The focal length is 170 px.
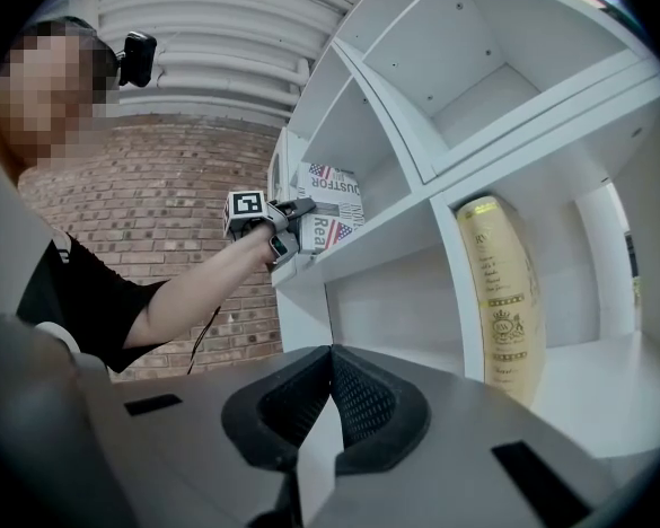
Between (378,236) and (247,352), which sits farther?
(247,352)

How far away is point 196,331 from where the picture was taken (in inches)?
24.42

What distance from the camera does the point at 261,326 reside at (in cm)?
76.7

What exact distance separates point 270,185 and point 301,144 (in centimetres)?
26.7

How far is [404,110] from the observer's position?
18.1cm

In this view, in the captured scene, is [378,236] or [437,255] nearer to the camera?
[378,236]

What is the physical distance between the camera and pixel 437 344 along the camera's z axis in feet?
1.358

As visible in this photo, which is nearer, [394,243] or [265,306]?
[394,243]

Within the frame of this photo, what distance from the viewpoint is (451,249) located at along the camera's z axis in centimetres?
13.5

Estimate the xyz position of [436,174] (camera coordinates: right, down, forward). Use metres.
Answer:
(0.105, -0.088, 0.141)

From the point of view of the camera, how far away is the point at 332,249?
0.322 m

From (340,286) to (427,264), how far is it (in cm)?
43.6

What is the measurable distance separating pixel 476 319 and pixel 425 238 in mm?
218

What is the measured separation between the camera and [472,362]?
112 mm

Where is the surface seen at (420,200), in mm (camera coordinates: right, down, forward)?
(95, -67, 161)

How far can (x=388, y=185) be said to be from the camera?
1.569 ft

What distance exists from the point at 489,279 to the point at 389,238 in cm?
17.6

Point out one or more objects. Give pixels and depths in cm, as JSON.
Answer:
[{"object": "book", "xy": [332, 201], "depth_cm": 40.9}]
